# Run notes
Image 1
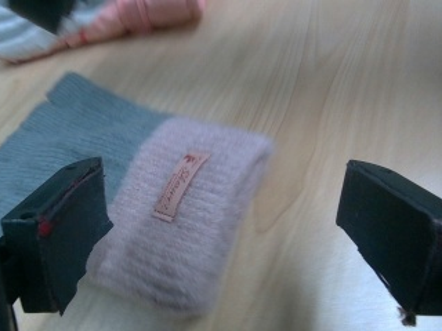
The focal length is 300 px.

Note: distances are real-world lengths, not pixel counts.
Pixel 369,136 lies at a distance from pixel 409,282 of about eleven centimetres.
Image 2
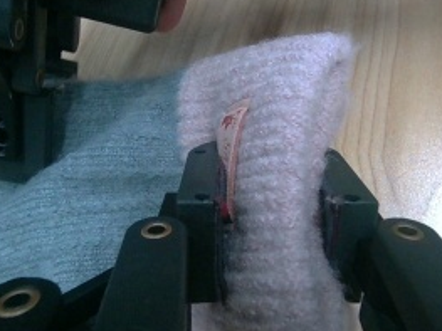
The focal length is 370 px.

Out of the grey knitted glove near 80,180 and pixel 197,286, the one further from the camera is the grey knitted glove near 80,180.
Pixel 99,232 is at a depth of eleven centimetres.
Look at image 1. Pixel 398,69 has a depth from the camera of twenty centimetres.
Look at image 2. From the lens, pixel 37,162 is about twelve centimetres away.
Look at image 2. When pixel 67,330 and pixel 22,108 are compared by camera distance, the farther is pixel 22,108.
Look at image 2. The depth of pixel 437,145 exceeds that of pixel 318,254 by four centimetres.
